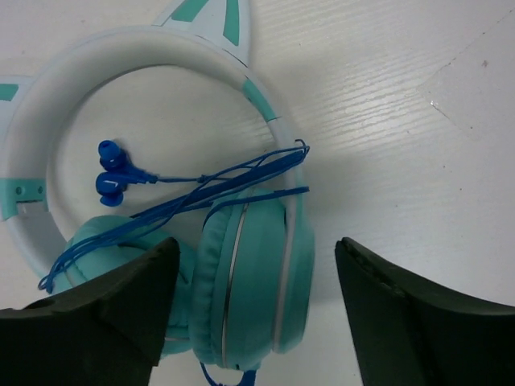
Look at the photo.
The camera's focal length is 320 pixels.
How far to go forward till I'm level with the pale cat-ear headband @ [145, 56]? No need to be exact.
Approx. 9 cm.
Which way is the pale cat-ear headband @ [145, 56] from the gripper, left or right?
Left.
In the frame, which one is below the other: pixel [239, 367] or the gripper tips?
Pixel [239, 367].
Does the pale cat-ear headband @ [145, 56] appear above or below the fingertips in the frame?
Above.
